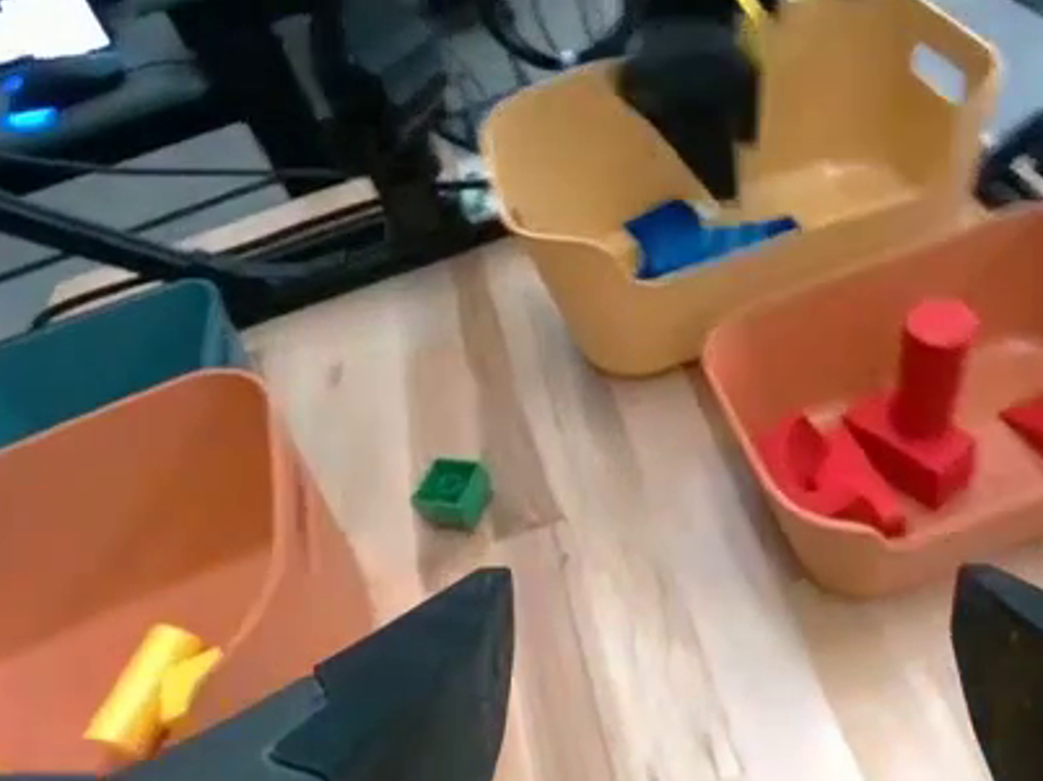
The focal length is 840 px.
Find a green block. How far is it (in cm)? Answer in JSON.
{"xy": [455, 494], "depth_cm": 45.8}
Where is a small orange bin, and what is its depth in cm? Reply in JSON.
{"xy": [805, 354], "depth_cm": 43.3}
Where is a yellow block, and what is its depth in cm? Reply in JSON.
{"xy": [125, 727], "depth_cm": 38.7}
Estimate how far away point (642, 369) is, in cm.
49.9
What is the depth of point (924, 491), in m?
0.40
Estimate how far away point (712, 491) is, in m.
0.44
